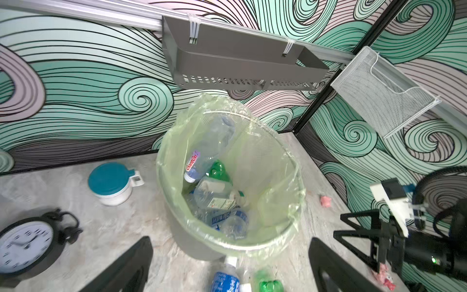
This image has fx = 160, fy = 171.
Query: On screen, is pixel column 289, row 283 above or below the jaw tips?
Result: Below.
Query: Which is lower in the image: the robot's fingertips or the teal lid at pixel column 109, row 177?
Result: The robot's fingertips.
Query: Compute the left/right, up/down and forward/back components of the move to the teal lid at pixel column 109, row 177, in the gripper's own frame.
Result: 0.294 metres left / 0.150 metres down / 0.277 metres forward.
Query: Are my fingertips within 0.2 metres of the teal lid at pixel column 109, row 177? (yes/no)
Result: No.
